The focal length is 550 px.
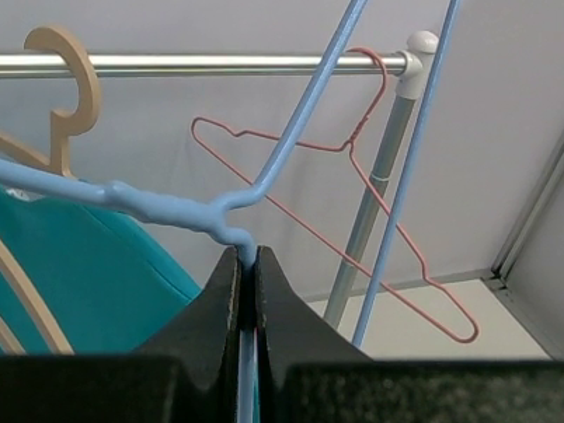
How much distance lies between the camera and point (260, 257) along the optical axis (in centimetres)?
13.8

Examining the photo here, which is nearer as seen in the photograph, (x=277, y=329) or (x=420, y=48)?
(x=277, y=329)

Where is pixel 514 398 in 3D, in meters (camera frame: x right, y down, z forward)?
(0.014, 0.011, 0.034)

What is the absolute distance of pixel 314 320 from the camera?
3.79 inches

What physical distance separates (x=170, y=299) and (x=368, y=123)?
0.501 metres

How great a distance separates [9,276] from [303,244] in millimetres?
607

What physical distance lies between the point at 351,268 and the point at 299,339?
0.601 m

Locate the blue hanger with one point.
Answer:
[152,202]

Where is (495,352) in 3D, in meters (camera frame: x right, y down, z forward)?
(0.369, 0.243, 0.972)

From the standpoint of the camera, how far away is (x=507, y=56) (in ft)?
2.711

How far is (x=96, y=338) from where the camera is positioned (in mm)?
458

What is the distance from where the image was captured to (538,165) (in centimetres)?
102.6

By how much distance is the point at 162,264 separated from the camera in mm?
388

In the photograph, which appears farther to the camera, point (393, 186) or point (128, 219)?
point (393, 186)

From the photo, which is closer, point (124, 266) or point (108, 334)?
point (124, 266)

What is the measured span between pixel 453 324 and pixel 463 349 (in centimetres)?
6.1

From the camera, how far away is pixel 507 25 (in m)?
0.789

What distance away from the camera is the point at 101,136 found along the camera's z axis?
0.652m
